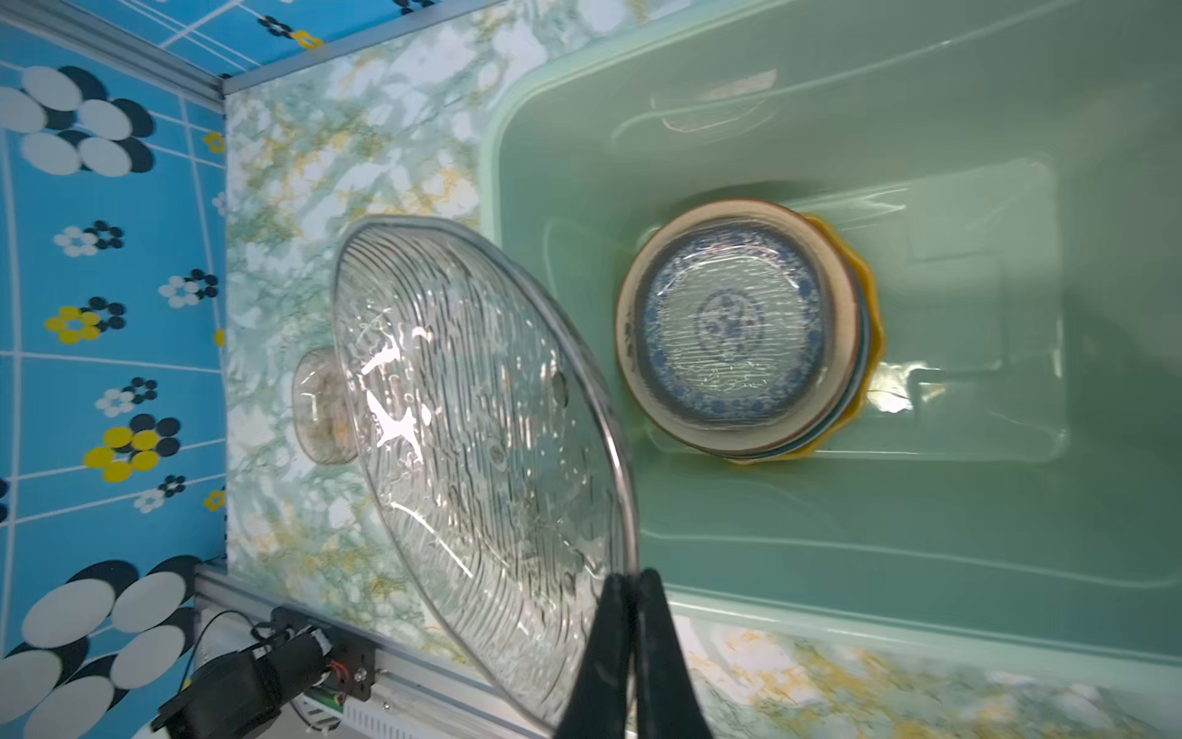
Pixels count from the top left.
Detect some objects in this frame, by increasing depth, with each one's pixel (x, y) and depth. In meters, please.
1. green plastic tub: [1008, 173]; 0.294 m
2. yellow scalloped plate: [862, 271]; 0.306 m
3. blue patterned plate: [738, 332]; 0.317 m

